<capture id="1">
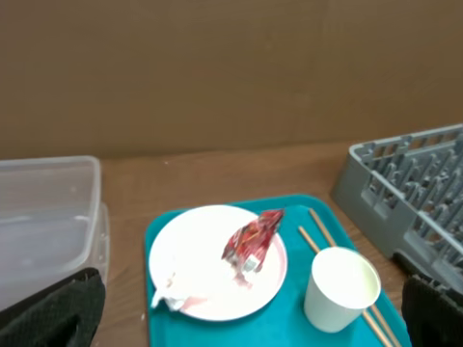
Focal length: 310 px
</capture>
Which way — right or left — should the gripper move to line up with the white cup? right
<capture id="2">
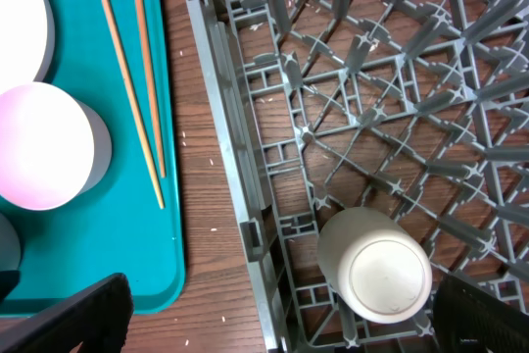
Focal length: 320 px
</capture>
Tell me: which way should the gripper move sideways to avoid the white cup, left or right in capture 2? left
